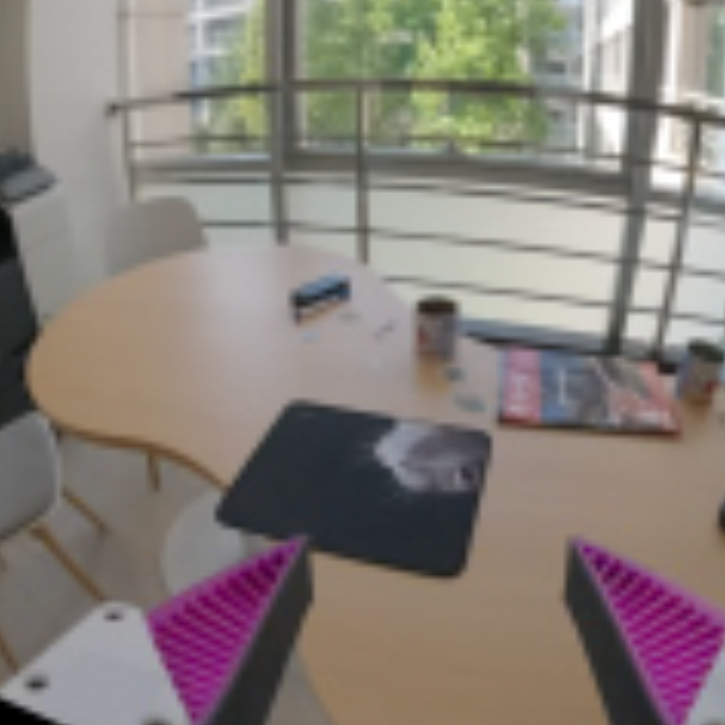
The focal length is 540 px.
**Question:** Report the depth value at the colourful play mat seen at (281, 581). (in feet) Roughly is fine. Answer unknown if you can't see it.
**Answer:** unknown

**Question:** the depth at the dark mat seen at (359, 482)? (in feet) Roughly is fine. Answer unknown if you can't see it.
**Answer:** Roughly 2 feet.

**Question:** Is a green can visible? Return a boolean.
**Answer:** False

